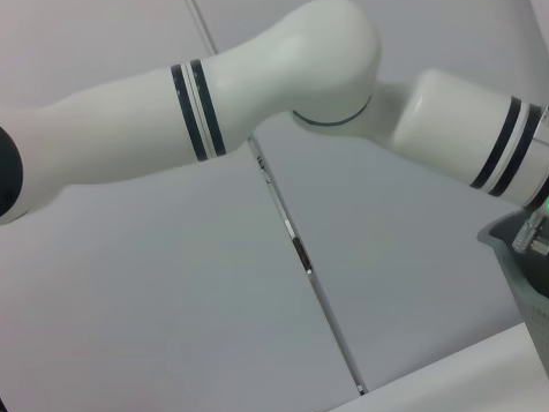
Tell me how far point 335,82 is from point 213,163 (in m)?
0.402

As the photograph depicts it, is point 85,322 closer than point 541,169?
No

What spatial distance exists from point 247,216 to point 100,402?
0.919 feet

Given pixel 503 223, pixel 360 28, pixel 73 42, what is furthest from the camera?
pixel 73 42

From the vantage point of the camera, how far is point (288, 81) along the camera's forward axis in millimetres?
427

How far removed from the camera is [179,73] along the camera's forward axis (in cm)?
44.5

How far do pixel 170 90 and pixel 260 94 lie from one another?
0.056 metres

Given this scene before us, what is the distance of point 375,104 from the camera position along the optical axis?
1.502ft

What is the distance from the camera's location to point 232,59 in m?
0.441

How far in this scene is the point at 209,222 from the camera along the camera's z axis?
0.816 m

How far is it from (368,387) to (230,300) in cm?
19.8

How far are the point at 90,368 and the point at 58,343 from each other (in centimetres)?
4.8

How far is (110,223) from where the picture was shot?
0.811m

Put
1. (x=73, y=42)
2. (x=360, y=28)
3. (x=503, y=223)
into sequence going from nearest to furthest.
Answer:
1. (x=360, y=28)
2. (x=503, y=223)
3. (x=73, y=42)

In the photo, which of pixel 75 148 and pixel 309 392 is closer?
pixel 75 148

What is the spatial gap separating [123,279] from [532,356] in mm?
462

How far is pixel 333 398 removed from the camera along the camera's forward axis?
0.838 m

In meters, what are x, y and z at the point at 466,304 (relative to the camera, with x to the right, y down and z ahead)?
(0.234, 0.120, 0.843)

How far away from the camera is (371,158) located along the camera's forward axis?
821 mm

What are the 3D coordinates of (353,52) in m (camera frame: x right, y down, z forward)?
(0.047, -0.091, 0.418)

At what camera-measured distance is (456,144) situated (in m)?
0.448

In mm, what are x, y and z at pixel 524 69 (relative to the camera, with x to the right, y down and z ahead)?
(296, -161, 828)

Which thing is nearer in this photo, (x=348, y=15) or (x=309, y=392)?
(x=348, y=15)
